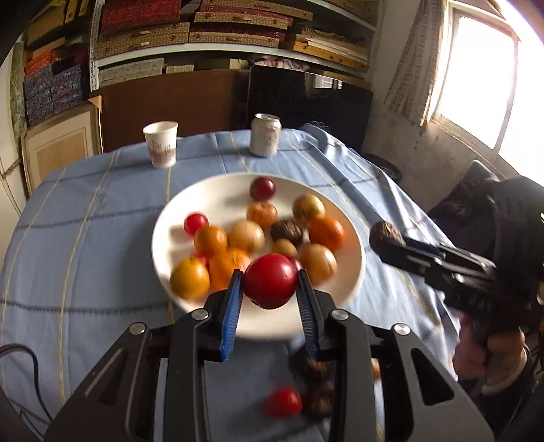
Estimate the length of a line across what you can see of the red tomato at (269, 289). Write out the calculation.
True size ≈ 3.3 cm
Endpoints: (268, 309), (272, 253)
Size in the image = √((272 - 268)² + (309 - 253)²) = 56 px
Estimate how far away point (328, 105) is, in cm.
119.4
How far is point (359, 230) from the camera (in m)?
0.33
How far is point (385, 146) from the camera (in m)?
1.36
